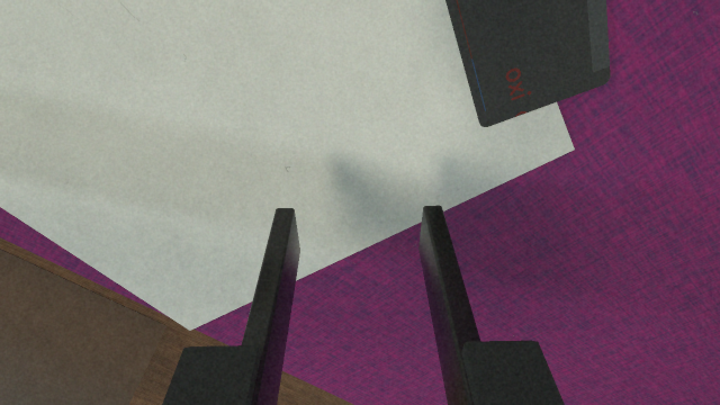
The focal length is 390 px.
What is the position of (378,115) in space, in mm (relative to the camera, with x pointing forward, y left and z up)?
(172, -8, 39)

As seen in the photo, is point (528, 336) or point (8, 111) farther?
point (528, 336)

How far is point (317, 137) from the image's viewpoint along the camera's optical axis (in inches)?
7.04

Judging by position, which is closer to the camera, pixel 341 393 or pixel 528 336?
pixel 528 336

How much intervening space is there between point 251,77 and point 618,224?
202mm

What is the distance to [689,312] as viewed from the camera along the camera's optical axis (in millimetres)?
253

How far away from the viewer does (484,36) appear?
0.493 ft

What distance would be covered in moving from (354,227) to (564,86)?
119 mm

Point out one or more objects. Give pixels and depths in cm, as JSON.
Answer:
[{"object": "card", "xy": [529, 52], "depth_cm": 15.4}]

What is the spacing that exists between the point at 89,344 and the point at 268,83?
1.345m

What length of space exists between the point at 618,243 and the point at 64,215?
1.004 ft

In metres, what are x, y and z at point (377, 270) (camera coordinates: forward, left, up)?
(0.234, -0.011, -0.041)

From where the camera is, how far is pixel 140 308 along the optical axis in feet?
4.283

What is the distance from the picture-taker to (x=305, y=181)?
0.194 metres

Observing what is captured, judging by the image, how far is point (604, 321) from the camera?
260 mm

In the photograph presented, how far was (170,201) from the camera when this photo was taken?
0.203 metres

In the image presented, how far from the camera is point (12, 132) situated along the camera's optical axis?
0.179 meters

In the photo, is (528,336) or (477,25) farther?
(528,336)
